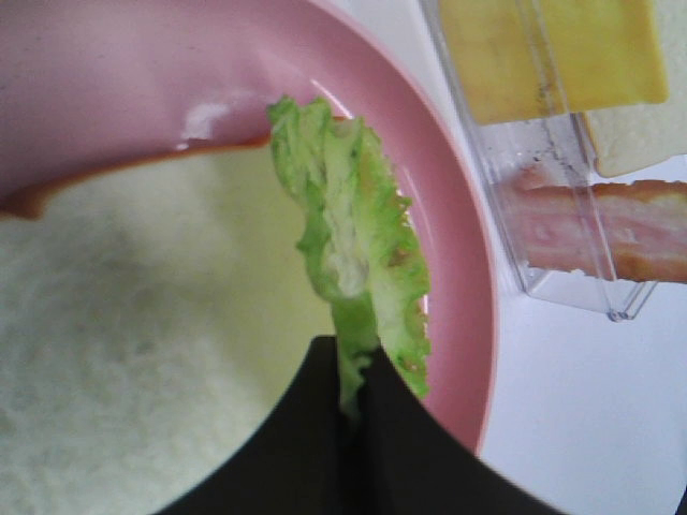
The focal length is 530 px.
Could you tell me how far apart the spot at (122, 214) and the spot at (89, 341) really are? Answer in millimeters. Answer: Approx. 30 mm.
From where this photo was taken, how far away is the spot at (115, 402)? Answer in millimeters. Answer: Approx. 124 mm.
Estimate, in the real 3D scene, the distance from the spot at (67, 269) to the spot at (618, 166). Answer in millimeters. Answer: Approx. 293 mm.
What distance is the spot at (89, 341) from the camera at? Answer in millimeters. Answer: Approx. 121 mm.
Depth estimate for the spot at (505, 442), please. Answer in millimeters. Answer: Approx. 265 mm.
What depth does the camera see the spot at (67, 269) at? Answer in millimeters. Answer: Approx. 118 mm.
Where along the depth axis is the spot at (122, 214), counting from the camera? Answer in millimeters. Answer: Approx. 126 mm.
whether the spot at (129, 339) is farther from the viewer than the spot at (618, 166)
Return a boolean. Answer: False
